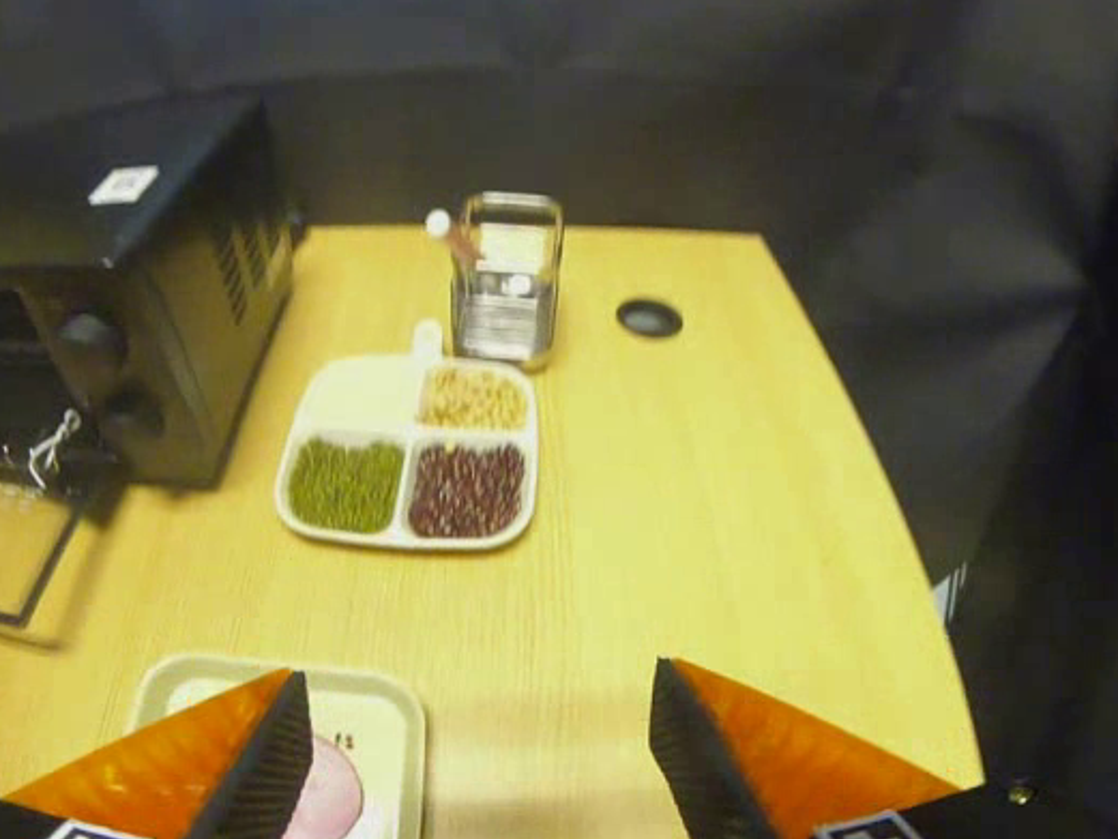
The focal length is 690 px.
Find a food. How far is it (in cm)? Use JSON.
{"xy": [346, 477], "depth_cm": 42.4}
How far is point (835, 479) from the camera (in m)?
0.421
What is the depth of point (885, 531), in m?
0.386
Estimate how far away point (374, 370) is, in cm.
49.1
